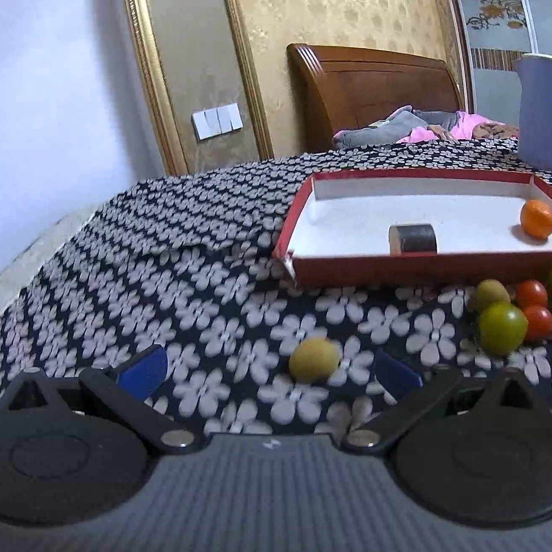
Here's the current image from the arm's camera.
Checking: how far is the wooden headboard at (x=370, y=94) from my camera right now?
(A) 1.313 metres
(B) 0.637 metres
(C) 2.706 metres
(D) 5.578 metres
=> A
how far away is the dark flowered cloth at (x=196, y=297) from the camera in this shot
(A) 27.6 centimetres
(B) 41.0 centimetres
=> A
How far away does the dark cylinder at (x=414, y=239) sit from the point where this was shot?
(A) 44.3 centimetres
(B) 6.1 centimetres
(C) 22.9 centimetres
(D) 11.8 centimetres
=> C
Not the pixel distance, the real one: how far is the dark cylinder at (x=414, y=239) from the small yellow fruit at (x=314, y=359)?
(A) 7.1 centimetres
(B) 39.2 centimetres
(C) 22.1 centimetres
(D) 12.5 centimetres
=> D
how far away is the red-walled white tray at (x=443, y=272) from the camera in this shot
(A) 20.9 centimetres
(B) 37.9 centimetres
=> A
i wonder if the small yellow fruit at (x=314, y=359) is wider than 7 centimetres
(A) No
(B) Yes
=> A
